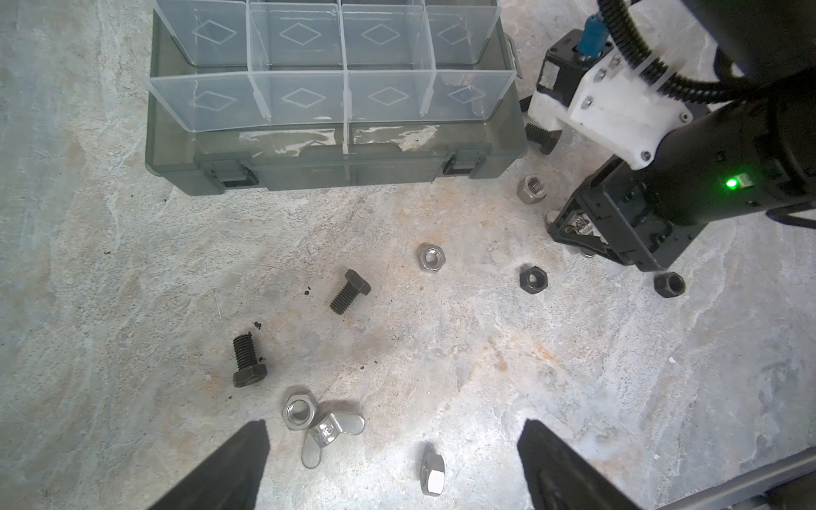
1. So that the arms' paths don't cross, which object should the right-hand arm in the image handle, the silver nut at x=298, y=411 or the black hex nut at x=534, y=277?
The black hex nut.
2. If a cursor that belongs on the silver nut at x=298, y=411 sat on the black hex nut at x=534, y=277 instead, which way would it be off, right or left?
Right.
